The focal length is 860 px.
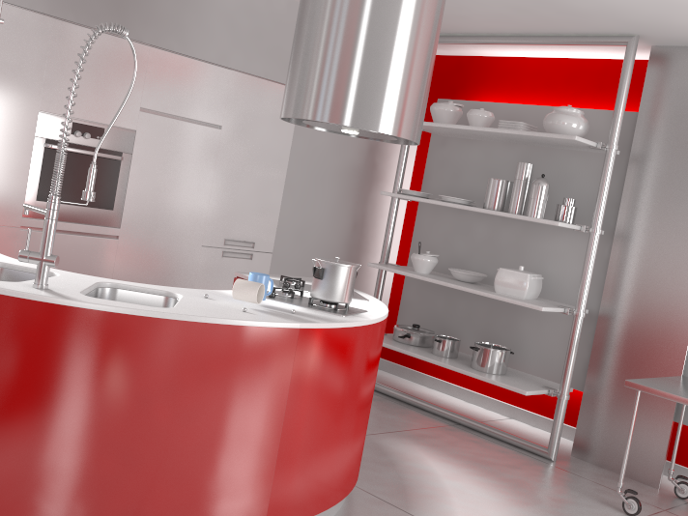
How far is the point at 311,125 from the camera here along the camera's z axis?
13.1ft

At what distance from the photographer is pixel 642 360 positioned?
5044mm

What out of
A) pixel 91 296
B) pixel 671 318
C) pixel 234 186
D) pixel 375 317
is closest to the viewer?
pixel 91 296

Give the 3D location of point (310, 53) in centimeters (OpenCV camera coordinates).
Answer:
(-14, -87, 365)

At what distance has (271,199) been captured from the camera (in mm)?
6016

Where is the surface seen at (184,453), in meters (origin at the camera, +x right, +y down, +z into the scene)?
(-0.54, 0.67, 2.96)

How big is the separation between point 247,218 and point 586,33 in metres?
2.52

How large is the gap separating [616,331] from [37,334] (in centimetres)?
356

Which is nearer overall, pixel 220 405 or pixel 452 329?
pixel 220 405

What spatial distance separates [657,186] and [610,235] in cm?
45

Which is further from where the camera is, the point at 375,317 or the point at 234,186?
the point at 234,186

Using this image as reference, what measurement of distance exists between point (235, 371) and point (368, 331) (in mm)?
721

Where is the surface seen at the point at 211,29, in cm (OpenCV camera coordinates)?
(-83, -144, 545)

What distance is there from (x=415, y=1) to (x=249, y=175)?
2.50 meters

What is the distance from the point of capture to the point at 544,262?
566 centimetres

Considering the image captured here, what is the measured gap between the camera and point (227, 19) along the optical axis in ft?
18.1

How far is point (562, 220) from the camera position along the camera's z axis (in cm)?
521

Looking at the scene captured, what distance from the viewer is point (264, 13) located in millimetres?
5700

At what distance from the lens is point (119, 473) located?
2.89m

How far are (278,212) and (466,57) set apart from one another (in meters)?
1.97

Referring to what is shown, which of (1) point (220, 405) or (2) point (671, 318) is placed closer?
(1) point (220, 405)

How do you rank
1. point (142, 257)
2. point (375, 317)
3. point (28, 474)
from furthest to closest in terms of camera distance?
point (142, 257)
point (375, 317)
point (28, 474)

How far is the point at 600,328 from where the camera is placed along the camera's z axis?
5253 mm
